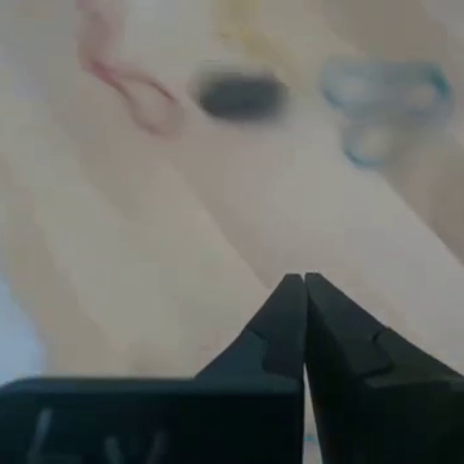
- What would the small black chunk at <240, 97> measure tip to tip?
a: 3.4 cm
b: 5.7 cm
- b: 5.7 cm
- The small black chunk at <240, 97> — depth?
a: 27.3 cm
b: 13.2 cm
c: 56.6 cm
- a: 27.3 cm
